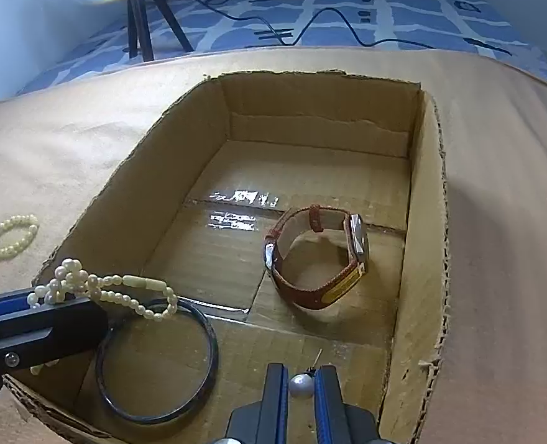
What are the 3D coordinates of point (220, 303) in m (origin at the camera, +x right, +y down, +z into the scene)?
(-0.029, 0.045, 0.208)

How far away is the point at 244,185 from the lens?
0.276 metres

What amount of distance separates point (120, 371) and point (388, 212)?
7.40 inches

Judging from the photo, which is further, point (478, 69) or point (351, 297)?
point (478, 69)

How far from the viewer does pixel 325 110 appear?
285 mm

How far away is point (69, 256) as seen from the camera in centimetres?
17.7

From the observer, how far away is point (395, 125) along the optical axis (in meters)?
0.272

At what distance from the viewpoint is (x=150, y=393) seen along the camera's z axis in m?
0.171

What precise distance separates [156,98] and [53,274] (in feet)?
1.006

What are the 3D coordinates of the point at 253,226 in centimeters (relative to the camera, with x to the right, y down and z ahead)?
(-1.3, 0.3, 24.7)

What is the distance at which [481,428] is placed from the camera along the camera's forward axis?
0.143m

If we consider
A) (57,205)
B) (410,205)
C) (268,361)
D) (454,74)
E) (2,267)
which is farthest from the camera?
(454,74)

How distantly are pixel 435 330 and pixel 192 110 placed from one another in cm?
22.8

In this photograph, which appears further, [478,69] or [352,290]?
[478,69]

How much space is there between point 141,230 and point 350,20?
22.36 inches

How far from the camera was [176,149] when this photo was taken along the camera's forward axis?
262 mm

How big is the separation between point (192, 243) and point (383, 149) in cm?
15.8

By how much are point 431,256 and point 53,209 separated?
310 mm

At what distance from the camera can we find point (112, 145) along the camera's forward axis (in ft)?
1.189

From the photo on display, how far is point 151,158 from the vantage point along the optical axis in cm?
23.7

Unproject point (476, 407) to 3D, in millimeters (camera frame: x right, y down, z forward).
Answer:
(99, 88, 151)

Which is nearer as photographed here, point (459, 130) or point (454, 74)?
point (459, 130)

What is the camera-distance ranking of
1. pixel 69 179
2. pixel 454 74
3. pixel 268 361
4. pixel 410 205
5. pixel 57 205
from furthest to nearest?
pixel 454 74 > pixel 69 179 > pixel 57 205 > pixel 410 205 > pixel 268 361
